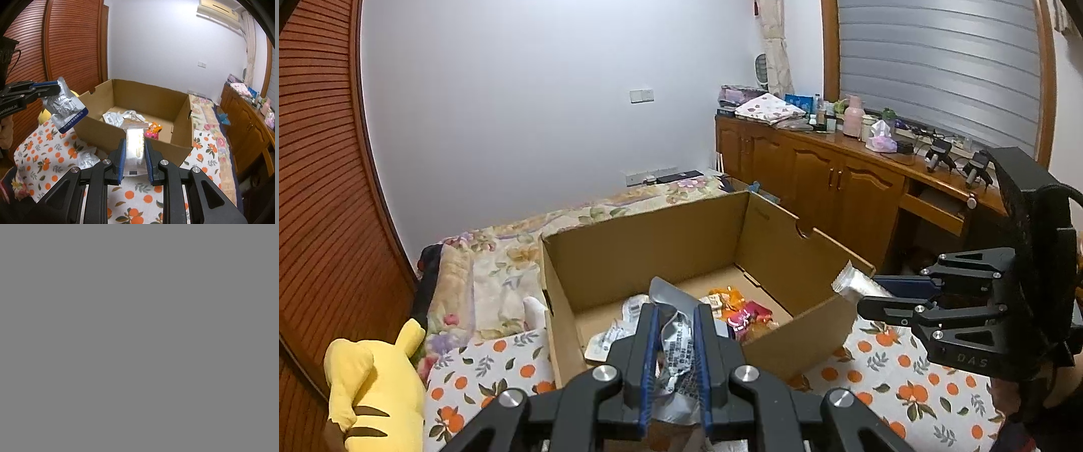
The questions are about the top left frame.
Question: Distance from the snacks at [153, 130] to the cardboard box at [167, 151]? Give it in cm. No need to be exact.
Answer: 16

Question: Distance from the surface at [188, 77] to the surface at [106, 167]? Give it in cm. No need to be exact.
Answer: 210

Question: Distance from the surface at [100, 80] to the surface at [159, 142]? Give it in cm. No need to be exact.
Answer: 132

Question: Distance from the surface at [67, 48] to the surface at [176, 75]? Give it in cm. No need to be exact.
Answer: 182

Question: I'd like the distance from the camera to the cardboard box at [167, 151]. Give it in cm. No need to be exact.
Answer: 17

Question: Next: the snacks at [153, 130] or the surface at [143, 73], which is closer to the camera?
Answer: snacks at [153, 130]

